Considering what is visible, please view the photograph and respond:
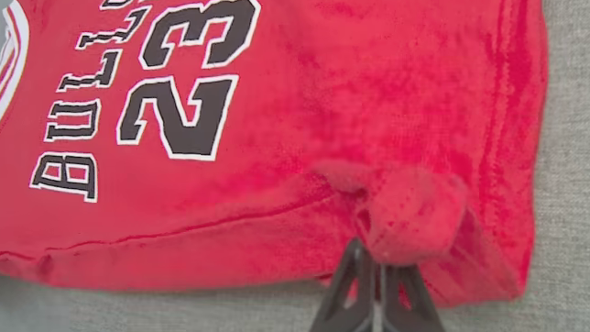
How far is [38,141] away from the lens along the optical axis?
0.316 m

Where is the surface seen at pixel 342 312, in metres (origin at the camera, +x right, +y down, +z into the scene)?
(0.009, 0.027, 0.080)

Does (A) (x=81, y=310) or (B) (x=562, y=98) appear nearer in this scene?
(B) (x=562, y=98)

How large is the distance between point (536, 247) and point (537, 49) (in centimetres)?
6.9

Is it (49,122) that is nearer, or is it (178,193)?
(178,193)

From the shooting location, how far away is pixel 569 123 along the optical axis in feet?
0.460

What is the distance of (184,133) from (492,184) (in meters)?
0.153

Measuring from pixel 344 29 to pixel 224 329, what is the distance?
137 mm

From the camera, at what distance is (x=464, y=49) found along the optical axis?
166 millimetres

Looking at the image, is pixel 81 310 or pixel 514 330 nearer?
pixel 514 330

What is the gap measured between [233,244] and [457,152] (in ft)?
0.287

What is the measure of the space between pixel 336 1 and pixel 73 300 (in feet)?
0.679

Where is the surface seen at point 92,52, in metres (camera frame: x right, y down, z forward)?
(-0.130, -0.073, 0.319)

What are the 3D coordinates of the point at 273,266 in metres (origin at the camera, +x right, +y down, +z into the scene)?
(-0.008, 0.036, 0.162)

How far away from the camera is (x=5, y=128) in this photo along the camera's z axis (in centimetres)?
35.0

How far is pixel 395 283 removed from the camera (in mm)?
87

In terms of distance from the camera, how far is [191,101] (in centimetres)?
24.2

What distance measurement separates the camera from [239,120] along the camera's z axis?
21.6 centimetres

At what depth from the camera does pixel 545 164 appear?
0.460 ft

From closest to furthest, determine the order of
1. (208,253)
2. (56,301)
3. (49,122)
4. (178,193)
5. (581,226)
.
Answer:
1. (581,226)
2. (208,253)
3. (178,193)
4. (56,301)
5. (49,122)

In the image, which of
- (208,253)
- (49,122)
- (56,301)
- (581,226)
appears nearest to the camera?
(581,226)

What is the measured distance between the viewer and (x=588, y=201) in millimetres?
129

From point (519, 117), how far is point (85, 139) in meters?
0.240
